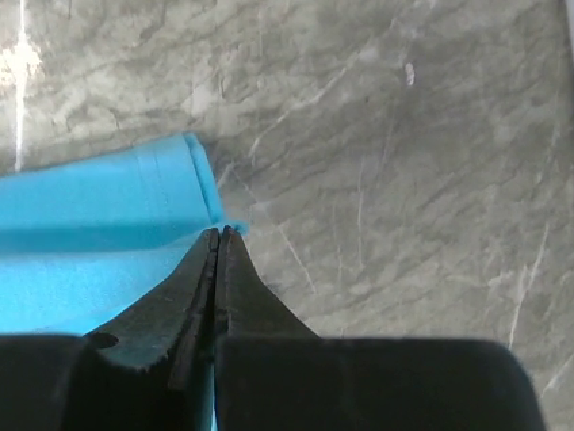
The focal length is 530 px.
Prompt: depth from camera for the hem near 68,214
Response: 20.0cm.

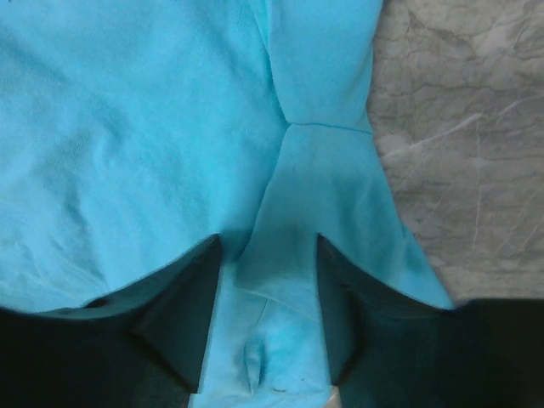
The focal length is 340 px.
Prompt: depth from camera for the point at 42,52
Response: 14.2cm.

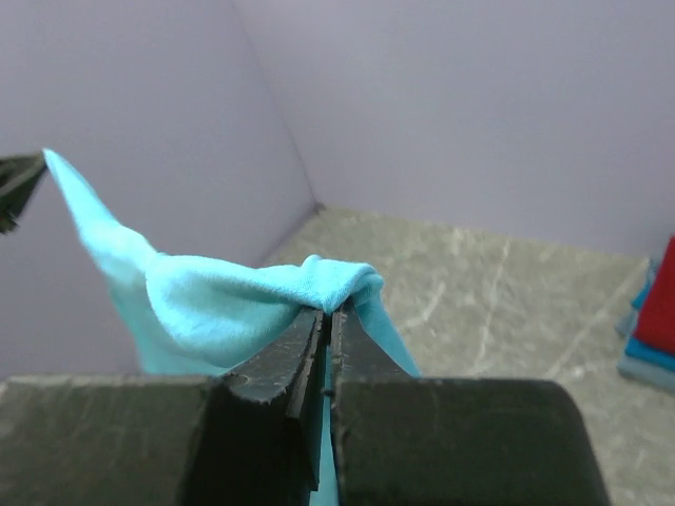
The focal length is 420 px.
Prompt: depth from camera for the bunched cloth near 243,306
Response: 15.4cm.

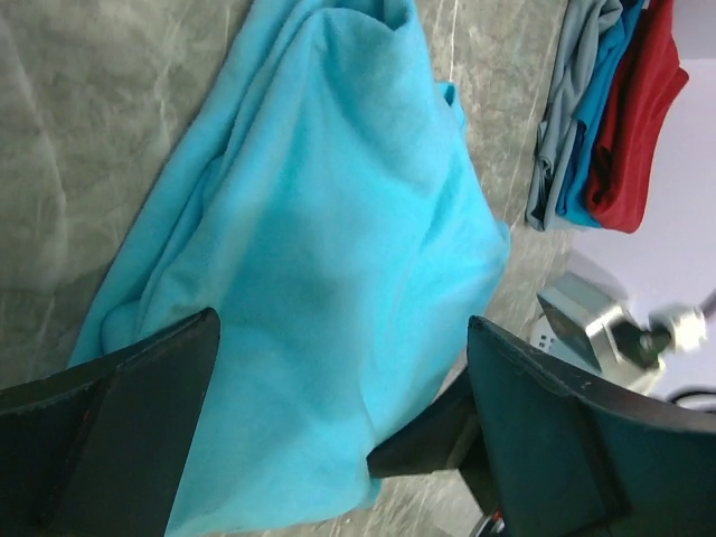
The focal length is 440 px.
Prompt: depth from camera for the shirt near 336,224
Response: 17.6cm.

